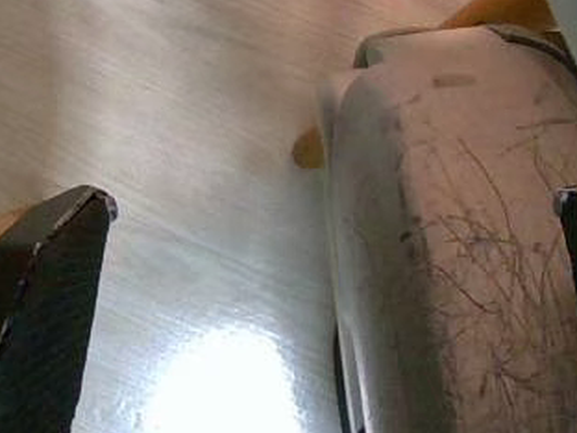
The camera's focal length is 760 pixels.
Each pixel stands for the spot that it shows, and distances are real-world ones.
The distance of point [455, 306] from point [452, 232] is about 0.014 metres.
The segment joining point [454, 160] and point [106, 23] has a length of 0.441 metres.
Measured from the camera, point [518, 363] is 0.106 metres away.
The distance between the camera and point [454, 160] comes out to 0.137 metres.
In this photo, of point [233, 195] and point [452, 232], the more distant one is point [233, 195].
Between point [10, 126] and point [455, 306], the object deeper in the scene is point [10, 126].
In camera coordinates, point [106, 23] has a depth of 0.528 metres.
